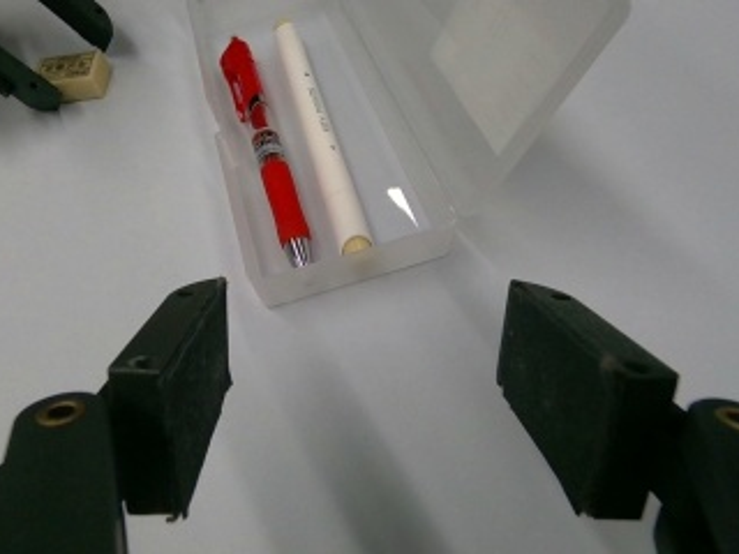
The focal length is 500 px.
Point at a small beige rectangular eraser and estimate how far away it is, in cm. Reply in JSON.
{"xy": [77, 72], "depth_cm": 24.4}
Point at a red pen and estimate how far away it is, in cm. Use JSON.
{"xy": [239, 70], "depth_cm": 22.9}
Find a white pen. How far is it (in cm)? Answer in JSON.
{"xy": [352, 234], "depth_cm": 17.2}
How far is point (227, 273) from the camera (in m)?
0.185
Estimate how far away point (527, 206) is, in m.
0.183
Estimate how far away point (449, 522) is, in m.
0.134
